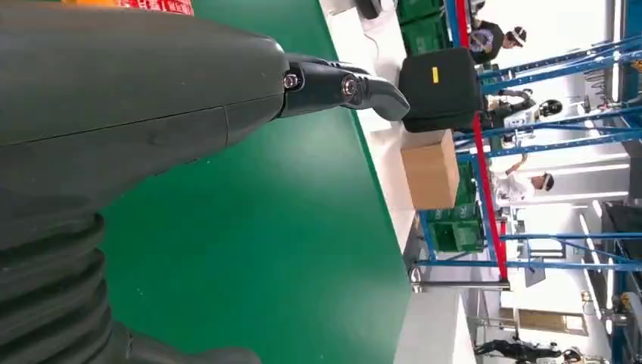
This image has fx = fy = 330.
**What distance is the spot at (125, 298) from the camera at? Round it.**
Estimated at 25 cm.

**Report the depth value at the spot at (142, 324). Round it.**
Roughly 26 cm from the viewpoint.

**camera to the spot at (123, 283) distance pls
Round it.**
25 cm.

